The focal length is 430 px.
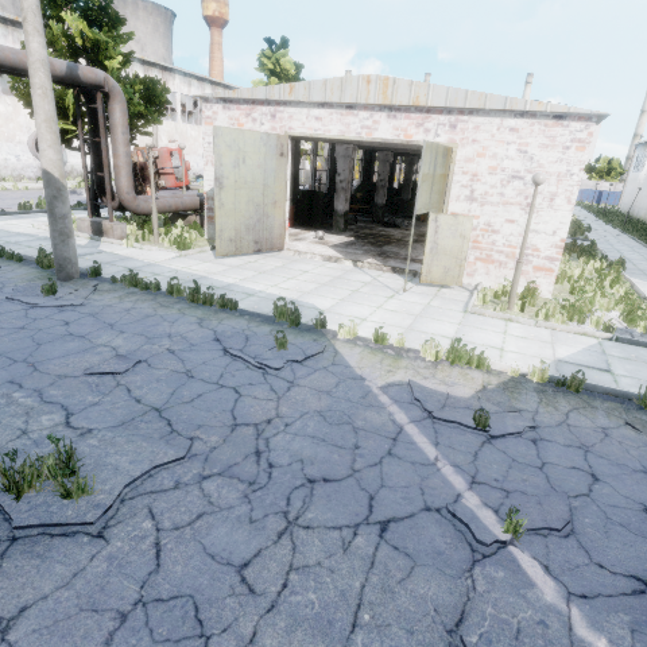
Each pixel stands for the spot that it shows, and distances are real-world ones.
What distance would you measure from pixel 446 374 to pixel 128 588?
215 inches

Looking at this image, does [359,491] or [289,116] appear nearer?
[359,491]

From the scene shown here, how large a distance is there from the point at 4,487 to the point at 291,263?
1083cm

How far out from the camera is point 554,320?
10.6 meters

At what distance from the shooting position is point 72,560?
3.79 metres

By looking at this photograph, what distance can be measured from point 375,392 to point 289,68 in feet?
86.7

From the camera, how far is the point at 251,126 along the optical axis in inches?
588

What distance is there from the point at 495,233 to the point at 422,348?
20.9 feet

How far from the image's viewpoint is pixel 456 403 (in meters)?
6.51

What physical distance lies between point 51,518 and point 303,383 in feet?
11.8

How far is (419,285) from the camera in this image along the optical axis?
42.3ft

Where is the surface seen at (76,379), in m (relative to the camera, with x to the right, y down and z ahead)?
(-3.60, 0.81, 6.56)

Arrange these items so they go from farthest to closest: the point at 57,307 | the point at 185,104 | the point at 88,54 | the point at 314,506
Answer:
the point at 185,104
the point at 88,54
the point at 57,307
the point at 314,506

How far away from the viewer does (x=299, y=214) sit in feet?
69.8

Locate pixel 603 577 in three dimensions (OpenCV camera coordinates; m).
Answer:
(2.55, 2.30, 3.80)

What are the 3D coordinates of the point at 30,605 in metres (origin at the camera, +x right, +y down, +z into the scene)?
(-2.19, 2.12, 3.42)

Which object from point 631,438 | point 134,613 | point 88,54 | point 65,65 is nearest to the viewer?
point 134,613

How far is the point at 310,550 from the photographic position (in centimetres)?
396

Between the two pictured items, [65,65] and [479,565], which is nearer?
[479,565]

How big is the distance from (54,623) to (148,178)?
28.5 metres

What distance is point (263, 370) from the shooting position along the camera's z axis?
7.11 m

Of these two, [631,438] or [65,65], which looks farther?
[65,65]

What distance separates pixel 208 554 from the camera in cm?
388
